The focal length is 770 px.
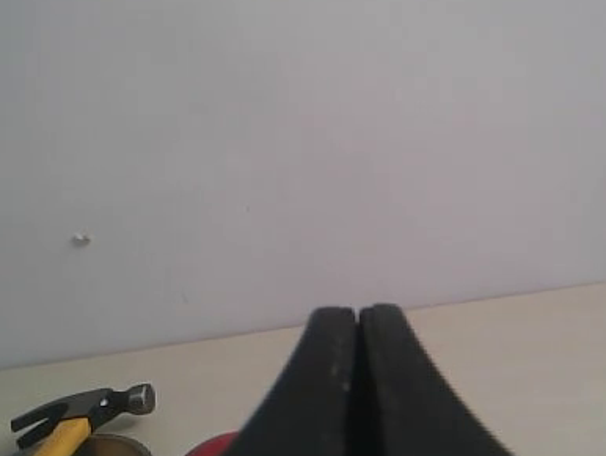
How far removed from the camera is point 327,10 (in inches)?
24.72

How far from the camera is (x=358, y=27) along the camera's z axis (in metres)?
0.63

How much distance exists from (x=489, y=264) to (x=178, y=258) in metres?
0.30

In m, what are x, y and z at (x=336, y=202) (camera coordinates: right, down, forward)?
(0.031, -0.023, 0.702)

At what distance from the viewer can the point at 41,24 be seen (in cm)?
69.4

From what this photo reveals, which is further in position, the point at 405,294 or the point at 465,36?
the point at 405,294

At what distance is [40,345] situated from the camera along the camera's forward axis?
2.811ft

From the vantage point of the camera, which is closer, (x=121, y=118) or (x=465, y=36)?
(x=465, y=36)

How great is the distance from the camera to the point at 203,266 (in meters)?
0.77

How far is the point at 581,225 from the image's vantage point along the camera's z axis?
25.88 inches

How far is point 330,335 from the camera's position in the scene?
4.17 inches

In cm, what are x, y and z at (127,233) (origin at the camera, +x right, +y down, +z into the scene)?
(-17.0, 0.4, 77.0)

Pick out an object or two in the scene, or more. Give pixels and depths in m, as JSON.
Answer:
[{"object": "hammer", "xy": [62, 430], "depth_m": 0.610}]

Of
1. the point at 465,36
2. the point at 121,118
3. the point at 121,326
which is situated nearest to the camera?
the point at 465,36

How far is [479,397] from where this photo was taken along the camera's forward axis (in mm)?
567

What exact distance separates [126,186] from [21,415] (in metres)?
0.21

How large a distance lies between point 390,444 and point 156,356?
29.07 inches

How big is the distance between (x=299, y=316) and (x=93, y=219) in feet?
0.73
